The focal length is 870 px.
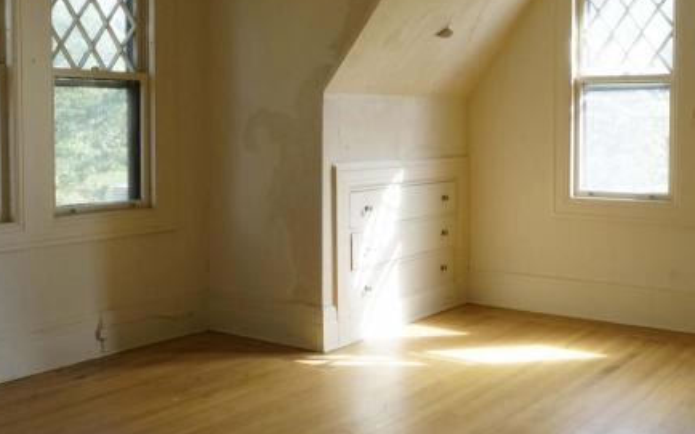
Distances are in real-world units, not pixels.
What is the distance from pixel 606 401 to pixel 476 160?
221 centimetres

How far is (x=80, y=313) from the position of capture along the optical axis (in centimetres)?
443

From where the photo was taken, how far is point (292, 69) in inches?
180

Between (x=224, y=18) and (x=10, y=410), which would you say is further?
(x=224, y=18)

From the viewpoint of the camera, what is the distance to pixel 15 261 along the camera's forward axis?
4122 mm

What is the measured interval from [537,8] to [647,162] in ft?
3.75

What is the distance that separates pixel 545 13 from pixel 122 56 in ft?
8.14

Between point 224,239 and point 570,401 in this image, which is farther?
point 224,239

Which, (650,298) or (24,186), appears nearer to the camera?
(24,186)

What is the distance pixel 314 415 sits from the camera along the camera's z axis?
3.61 metres

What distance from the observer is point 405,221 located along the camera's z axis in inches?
202

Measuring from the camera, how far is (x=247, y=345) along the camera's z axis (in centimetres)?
473

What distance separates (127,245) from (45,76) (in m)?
0.98

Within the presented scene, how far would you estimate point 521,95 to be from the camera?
534 centimetres

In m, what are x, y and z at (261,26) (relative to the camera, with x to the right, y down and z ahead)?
(-0.46, -1.03, 4.68)

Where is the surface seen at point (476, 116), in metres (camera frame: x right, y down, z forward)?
(0.84, -0.65, 5.58)

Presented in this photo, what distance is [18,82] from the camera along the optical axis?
159 inches

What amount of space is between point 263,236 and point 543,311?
6.03 ft

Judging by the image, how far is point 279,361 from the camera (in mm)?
4411

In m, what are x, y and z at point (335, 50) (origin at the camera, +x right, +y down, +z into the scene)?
(-0.06, -0.85, 4.40)

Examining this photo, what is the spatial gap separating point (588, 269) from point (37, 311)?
3063mm
